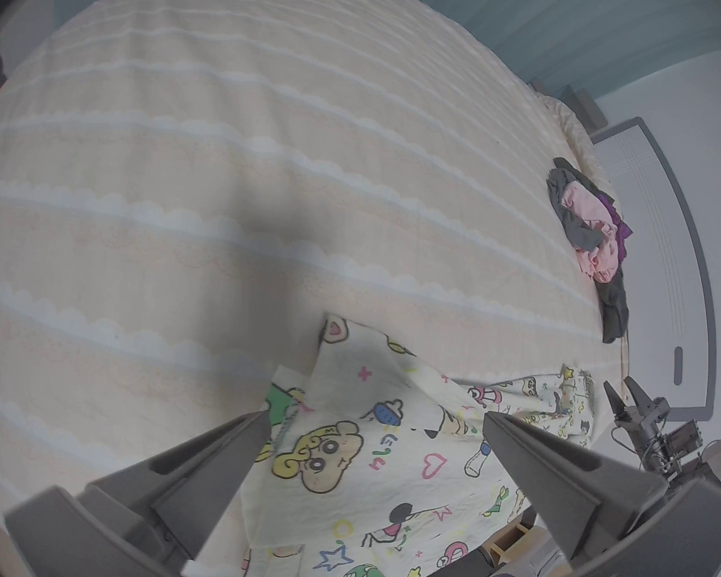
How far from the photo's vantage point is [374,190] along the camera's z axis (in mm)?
190

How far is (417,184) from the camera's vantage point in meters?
0.214

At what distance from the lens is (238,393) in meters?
0.120

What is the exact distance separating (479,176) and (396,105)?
5.42 inches

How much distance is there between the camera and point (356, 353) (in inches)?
5.10

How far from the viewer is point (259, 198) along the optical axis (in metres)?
0.149

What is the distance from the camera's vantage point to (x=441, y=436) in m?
0.139

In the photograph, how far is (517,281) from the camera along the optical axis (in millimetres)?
260

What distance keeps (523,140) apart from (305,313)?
0.597 m

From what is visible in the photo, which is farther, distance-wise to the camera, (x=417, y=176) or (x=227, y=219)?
(x=417, y=176)

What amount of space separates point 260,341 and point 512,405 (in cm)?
26.0

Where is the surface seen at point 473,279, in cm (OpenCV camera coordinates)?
(11.5, -1.0, 22.1)

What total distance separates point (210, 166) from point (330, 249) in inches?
4.16

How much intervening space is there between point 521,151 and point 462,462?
1.782ft

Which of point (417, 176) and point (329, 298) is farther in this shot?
point (417, 176)

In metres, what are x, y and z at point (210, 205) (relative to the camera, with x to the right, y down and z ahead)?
(-0.099, -0.055, 0.134)

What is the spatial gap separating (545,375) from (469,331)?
0.188 metres

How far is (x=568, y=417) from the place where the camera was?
0.235 m

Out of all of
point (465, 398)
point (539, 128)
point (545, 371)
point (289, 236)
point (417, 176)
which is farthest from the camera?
point (539, 128)

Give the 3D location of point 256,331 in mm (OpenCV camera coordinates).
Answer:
(-63, 25, 133)

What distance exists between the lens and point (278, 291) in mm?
143

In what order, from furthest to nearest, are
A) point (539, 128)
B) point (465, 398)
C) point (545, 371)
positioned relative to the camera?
point (539, 128) > point (545, 371) > point (465, 398)

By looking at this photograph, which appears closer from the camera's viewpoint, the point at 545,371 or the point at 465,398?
the point at 465,398
